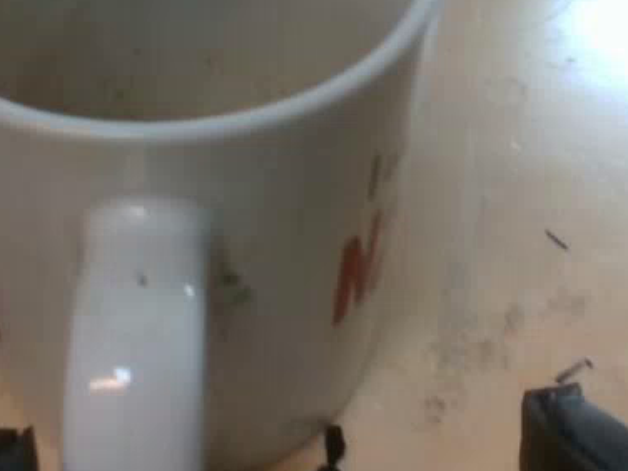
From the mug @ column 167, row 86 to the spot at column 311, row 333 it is 2.6 inches.
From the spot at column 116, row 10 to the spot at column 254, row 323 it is 2.8 inches.
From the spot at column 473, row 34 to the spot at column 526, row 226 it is 2.9 inches.
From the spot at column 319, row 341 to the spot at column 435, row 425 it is 1.8 inches.
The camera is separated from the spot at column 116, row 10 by 7.6 inches.
